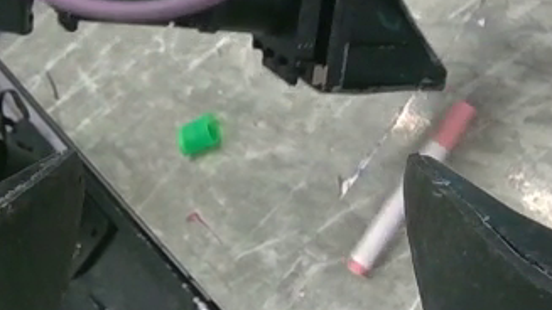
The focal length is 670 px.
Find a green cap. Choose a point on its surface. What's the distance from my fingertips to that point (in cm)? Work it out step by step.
Where the fingertips would meet: at (238, 171), depth ≈ 14.9 cm
Green cap: at (200, 135), depth ≈ 50.7 cm
Ahead = object depth - fingertip depth = 50.7 - 14.9 = 35.8 cm
Right of the fingertips ≈ -4.2 cm
Down from the fingertips ≈ 1.7 cm
Straight-line distance = sqrt(ahead^2 + right^2 + down^2) = sqrt(35.8^2 + (-4.2)^2 + 1.7^2) = 36.1 cm
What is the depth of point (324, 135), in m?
0.459
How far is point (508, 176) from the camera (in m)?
0.378
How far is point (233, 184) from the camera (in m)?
0.485
